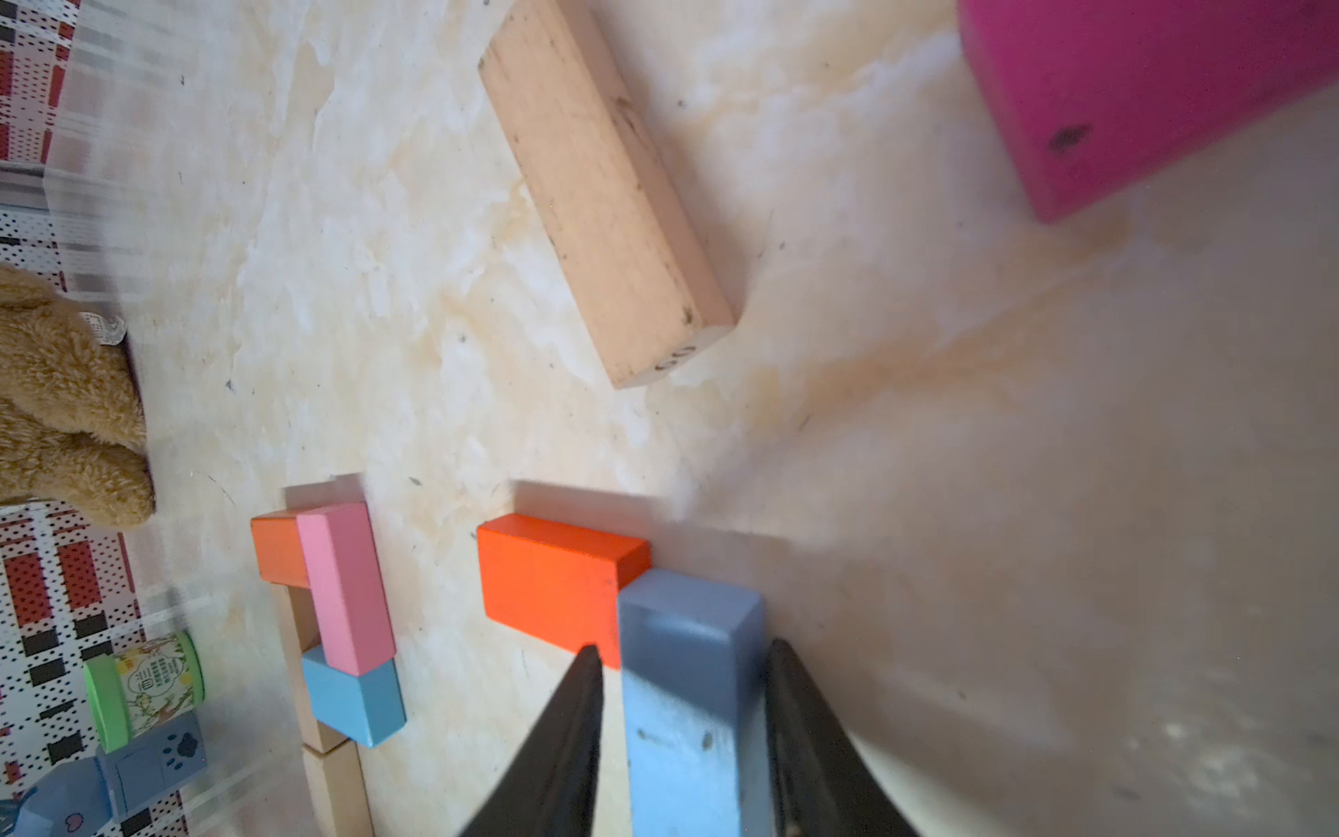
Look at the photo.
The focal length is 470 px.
Operator: I'm about to grab the magenta block located at column 341, row 568. How wide is it in cm?
Robot: Best guess: 2.9 centimetres.
Operator: How far does the magenta block located at column 341, row 568 extend at its longest in cm?
Robot: 6.2 centimetres or so.
